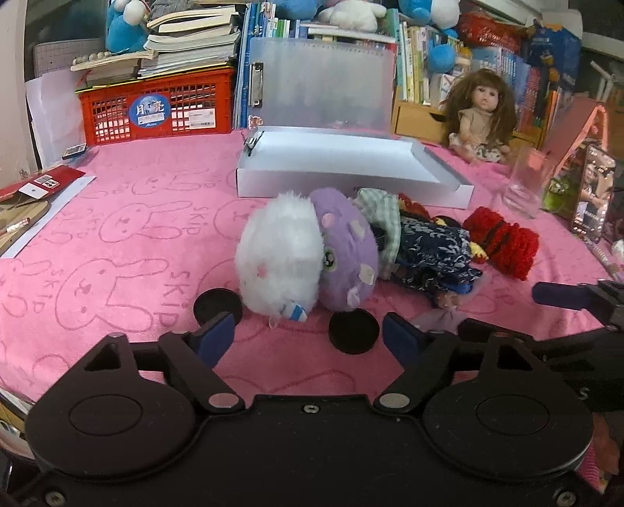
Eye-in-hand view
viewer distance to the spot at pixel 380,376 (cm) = 15.9
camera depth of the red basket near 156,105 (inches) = 20.3
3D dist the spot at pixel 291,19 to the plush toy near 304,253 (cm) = 64.8
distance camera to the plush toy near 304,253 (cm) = 14.5
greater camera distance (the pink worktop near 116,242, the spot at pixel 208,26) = spot at pixel 208,26
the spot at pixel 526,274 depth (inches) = 8.8
